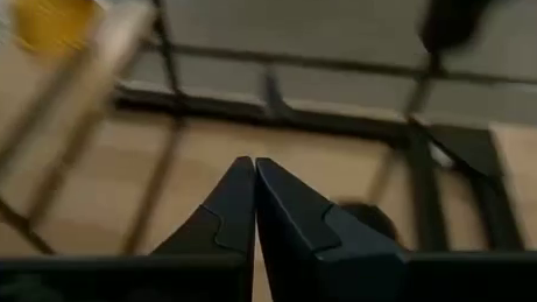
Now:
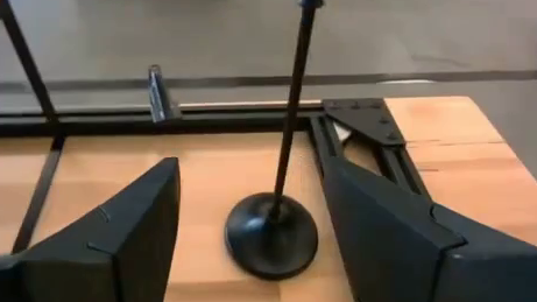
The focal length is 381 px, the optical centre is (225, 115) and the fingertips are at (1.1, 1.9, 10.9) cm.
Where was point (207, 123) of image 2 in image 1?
[313, 125]
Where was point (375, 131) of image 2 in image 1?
[475, 160]
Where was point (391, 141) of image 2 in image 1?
[491, 173]
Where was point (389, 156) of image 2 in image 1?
[486, 188]
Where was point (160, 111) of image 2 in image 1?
[271, 108]
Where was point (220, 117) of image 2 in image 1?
[326, 122]
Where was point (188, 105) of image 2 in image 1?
[297, 106]
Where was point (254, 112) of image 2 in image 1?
[359, 122]
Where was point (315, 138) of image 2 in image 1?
[413, 156]
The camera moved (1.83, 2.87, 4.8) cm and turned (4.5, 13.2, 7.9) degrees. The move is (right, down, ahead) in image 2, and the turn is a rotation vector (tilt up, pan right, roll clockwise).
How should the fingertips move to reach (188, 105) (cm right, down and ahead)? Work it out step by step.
Same point in image 1: (297, 106)
Lens distortion: small
Corrected for the turn = (297, 106) rotated by (-4.5, -13.2, -7.9) degrees = (209, 132)
Disparity in y = 132 - 105 = 27 px
Pixels from centre = 132 - 115 = 17 px
Depth = (focal length * move down - pixels from centre * move ahead) / disparity = (381 * 2.87 - 17 * 4.8) / 27 = (1093.47 - 81.6) / 27 = 1011.87 / 27 = 37.5 cm
Right of the camera = (x - centre x) * depth / focal length = (188 - 225) * 37.5 / 381 = -3.6 cm
Down from the camera = (y - centre y) * depth / focal length = (105 - 115) * 37.5 / 381 = -1.0 cm
Offset = (right, down, depth) - fingertips = (-3.6, -1.0, 37.5) - (1.1, 1.9, 10.9) = (-4.7, -2.9, 26.6) cm
Between the fingers? no
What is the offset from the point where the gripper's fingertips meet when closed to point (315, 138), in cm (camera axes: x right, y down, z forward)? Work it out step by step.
Same point in image 1: (413, 156)
Lens distortion: small
Corrected for the turn = (413, 156) rotated by (-4.5, -13.2, -7.9) degrees = (320, 163)
Disparity in y = 163 - 138 = 25 px
Pixels from centre = 163 - 115 = 48 px
Depth = (focal length * move down - pixels from centre * move ahead) / disparity = (381 * 2.87 - 48 * 4.8) / 25 = (1093.47 - 230.4) / 25 = 863.07 / 25 = 34.5 cm
Right of the camera = (x - centre x) * depth / focal length = (315 - 225) * 34.5 / 381 = 8.1 cm
Down from the camera = (y - centre y) * depth / focal length = (138 - 115) * 34.5 / 381 = 2.1 cm
Offset = (right, down, depth) - fingertips = (8.1, 2.1, 34.5) - (1.1, 1.9, 10.9) = (7.0, 0.2, 23.6) cm
Between the fingers? no
